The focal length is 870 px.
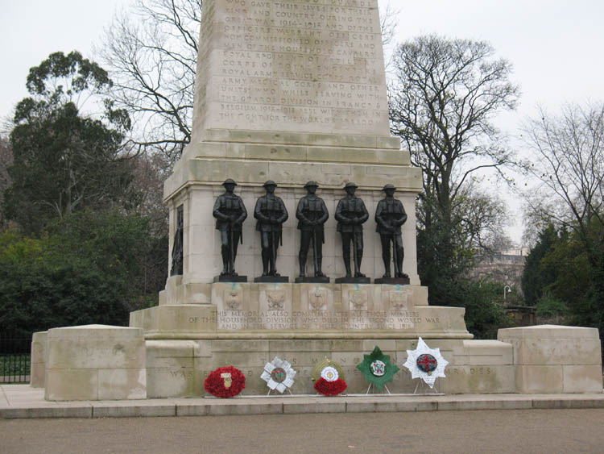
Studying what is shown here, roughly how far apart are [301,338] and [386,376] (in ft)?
6.04

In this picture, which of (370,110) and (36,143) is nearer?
(370,110)

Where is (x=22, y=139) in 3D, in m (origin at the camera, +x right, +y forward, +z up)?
(-16.81, 52.41, 5.29)

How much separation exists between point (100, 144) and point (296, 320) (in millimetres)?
35736

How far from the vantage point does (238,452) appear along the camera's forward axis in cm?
1038

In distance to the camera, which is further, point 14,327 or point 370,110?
point 14,327

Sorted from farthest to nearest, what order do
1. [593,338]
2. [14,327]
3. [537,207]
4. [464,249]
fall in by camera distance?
[537,207] → [464,249] → [14,327] → [593,338]

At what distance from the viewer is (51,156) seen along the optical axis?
169 ft

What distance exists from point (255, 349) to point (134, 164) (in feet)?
98.6

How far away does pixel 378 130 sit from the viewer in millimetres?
19734

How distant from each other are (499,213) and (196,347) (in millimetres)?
31392

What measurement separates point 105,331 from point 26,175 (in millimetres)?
38707

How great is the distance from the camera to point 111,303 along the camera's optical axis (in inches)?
1297

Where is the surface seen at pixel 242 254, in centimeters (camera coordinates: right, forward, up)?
(-125, 1812, -57)

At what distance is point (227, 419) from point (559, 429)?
4.99 meters

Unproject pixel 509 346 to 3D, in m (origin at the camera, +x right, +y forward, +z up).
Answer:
(4.16, 17.44, -2.39)

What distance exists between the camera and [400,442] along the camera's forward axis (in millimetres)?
11398

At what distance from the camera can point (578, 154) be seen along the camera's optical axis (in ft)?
135

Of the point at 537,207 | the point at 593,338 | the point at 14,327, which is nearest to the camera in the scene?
the point at 593,338

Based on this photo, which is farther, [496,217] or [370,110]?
[496,217]

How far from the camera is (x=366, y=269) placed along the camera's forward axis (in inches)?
733

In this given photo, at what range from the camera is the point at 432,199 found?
3894 cm

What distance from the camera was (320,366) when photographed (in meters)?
16.1
